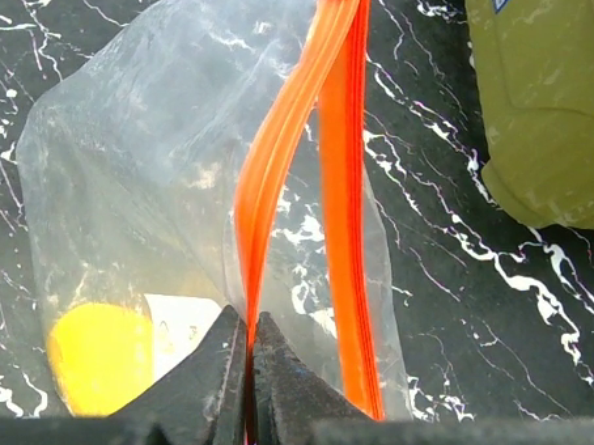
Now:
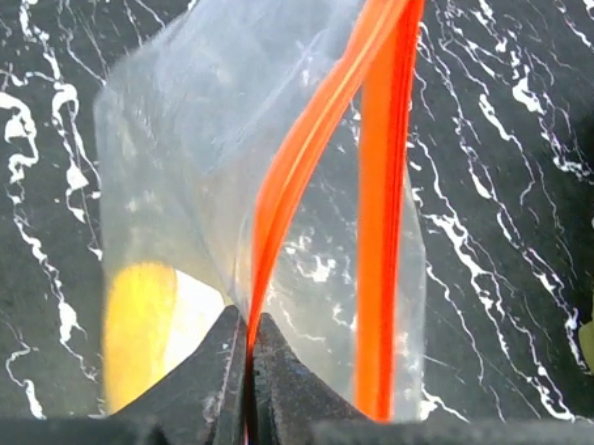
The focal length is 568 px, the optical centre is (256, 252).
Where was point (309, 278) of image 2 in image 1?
[193, 186]
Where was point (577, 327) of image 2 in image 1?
[479, 167]
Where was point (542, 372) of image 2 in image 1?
[456, 219]
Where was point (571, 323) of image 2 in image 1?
[472, 165]
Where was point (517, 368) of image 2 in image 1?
[431, 222]
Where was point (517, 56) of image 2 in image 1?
out of view
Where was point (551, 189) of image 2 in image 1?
[422, 37]
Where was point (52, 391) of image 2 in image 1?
out of view
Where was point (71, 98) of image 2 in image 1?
out of view
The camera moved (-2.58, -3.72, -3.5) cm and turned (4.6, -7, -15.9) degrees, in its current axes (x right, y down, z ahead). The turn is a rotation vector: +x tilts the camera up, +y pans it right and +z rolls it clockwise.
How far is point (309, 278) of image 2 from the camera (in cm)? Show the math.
Same point in image 1: (193, 186)
Lens distortion: small
With the camera's turn undone = (193, 186) rotated by (-4.6, 7, 15.9) degrees = (276, 227)
Shift in y = 227 - 278 = -51 px
Pixels from centre = 227 - 252 = -25 px
Depth = (focal length × move down - pixels from centre × move ahead) / shift = (568 × (-3.72) - (-25) × (-3.5)) / (-51) = (-2112.96 - 87.5) / (-51) = -2200.46 / (-51) = 43.1 cm
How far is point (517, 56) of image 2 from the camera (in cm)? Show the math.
Same point in image 1: out of view, so can't triangulate
Estimated depth ≈ 57.8 cm
